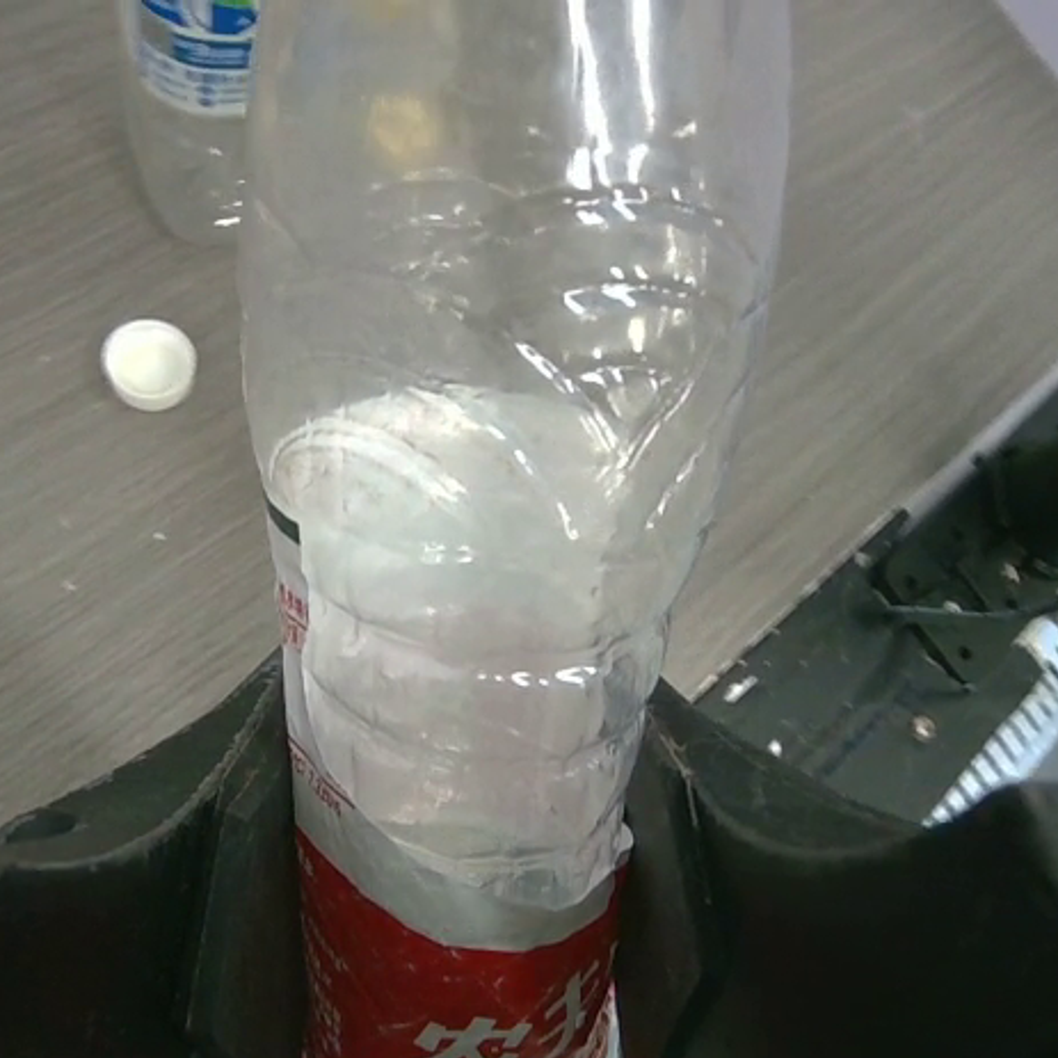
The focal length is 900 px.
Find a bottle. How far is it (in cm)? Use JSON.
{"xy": [188, 46], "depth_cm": 25.4}
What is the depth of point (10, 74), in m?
0.348
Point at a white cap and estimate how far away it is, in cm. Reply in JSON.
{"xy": [147, 355], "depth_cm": 32.4}
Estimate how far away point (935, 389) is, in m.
0.451
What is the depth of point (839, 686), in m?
0.389
